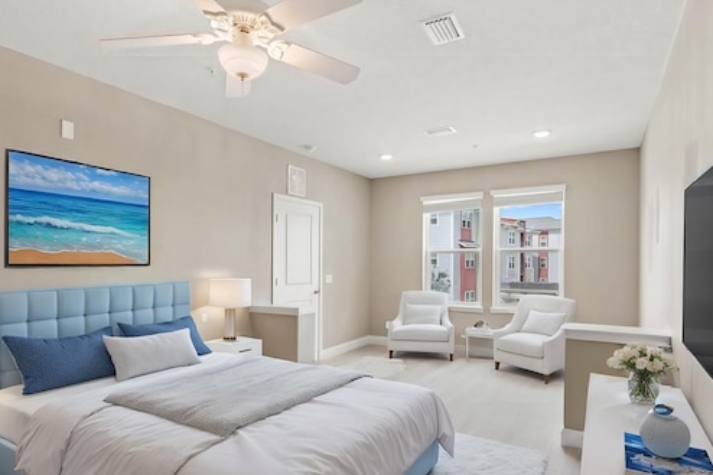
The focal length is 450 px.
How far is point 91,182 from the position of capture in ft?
11.3

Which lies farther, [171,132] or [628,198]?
[628,198]

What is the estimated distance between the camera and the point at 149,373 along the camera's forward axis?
119 inches

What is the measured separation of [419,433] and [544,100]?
9.68ft

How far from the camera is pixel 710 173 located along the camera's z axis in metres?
1.67

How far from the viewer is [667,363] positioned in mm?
2288

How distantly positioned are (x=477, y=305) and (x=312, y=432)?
4972 mm

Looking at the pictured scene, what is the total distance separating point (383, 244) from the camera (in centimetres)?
732

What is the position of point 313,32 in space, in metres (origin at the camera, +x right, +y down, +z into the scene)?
(-0.26, -1.24, 2.76)

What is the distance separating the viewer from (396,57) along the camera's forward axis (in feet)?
10.1

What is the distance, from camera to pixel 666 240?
315 centimetres

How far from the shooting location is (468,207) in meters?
6.65

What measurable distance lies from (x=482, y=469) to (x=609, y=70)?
2902 millimetres

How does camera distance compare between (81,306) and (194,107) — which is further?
(194,107)

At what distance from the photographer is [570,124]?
461 centimetres

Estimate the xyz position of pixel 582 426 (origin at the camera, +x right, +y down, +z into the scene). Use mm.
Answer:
(1619, 1360, 3248)

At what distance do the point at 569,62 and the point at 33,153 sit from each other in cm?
379

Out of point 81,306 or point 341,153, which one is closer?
point 81,306

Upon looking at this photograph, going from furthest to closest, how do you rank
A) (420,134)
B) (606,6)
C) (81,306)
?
(420,134)
(81,306)
(606,6)

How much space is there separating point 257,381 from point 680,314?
2.45 meters

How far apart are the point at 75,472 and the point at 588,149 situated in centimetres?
587

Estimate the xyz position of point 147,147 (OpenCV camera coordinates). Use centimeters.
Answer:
(-182, -78, 390)

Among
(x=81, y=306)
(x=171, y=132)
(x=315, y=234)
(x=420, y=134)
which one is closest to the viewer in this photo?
(x=81, y=306)
